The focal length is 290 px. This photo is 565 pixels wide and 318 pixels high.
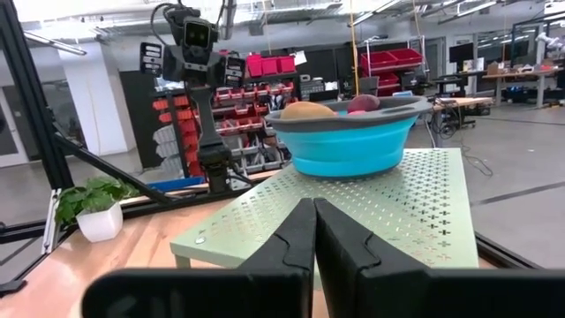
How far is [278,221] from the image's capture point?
263 millimetres

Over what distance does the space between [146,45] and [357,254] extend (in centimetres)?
53.9

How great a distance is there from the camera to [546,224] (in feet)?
6.409

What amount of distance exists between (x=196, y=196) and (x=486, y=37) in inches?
252.37

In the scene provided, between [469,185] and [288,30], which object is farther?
[288,30]

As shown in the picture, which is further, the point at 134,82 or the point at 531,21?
the point at 531,21

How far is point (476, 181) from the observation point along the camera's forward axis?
9.159ft

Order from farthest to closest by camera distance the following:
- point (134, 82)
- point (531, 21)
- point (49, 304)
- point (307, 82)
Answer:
1. point (531, 21)
2. point (307, 82)
3. point (134, 82)
4. point (49, 304)

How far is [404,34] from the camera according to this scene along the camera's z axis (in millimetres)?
5277

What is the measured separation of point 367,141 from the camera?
29.7cm

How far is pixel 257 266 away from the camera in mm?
58

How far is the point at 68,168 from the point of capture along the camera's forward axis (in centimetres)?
68.4

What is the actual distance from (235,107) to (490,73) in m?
5.254

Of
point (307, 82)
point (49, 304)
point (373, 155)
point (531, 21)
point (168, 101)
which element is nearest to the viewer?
point (373, 155)

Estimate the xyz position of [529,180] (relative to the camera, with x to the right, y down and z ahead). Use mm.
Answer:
(2302, 185, 2649)

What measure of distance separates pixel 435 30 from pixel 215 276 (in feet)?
20.925

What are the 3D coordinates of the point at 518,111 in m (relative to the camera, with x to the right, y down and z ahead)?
(4.528, -0.947, 5.444)

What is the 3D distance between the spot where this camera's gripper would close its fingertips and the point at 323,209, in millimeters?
17

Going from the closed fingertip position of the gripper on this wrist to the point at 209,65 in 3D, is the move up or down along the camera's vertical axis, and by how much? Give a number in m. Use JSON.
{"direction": "up", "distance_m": 0.183}

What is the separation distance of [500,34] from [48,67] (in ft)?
26.160

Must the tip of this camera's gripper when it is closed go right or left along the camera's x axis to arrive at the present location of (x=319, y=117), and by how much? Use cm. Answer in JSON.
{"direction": "right", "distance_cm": 2.5}

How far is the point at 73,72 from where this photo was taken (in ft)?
15.647

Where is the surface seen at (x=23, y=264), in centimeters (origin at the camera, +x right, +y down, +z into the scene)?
(-53.0, 21.1, 57.5)

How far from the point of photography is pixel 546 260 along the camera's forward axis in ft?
5.316

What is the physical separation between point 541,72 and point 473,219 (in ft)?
15.532

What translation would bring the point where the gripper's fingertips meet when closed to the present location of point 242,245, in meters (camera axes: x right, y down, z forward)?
(-0.044, 0.050, 0.122)

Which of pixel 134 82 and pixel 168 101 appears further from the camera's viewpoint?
pixel 134 82
